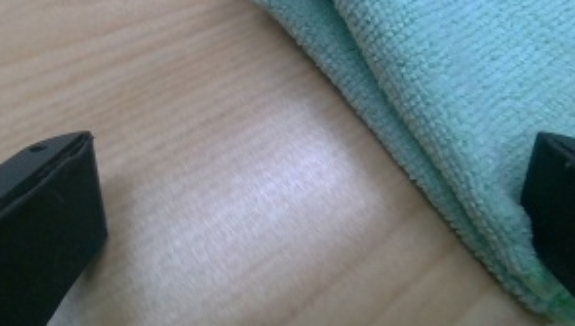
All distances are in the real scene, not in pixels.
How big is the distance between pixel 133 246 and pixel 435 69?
75 millimetres

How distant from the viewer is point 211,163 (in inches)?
4.03

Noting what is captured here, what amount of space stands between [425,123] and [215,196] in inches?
1.94

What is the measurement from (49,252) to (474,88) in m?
0.086

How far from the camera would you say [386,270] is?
95 mm

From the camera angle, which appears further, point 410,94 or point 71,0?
point 71,0

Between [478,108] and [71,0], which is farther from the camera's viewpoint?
[71,0]

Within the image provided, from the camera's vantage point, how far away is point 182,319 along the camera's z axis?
8.9 centimetres

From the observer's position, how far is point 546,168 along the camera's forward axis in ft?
0.260

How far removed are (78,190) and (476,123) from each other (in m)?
0.078

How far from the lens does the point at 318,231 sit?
98 millimetres

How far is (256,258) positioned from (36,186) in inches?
1.84

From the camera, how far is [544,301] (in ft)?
0.284

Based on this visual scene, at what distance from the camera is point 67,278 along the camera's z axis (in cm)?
7.3

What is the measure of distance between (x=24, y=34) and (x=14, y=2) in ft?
0.040

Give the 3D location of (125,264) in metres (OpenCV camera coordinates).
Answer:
(-0.035, 0.022, 0.092)

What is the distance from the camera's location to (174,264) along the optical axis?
3.65 inches

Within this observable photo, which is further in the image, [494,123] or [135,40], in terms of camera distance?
[135,40]

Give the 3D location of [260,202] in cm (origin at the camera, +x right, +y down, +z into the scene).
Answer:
(-0.6, 0.9, 9.9)

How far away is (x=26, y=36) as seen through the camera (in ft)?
0.371

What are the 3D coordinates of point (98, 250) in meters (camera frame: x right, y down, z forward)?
(-0.042, 0.019, 0.093)
